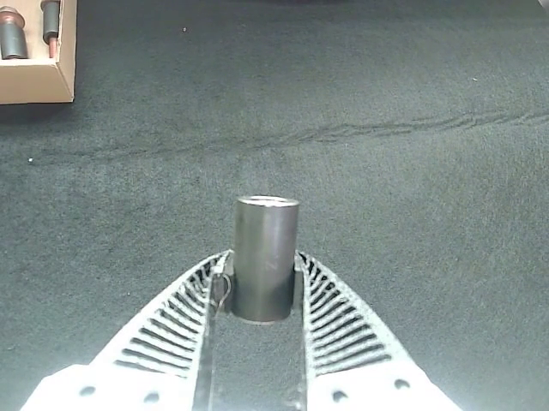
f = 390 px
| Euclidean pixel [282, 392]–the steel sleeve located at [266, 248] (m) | 0.16 |
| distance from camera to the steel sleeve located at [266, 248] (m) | 0.12 |
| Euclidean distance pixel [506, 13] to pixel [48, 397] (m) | 0.60 |
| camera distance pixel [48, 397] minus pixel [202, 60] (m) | -0.28 |
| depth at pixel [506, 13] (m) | 0.49 |
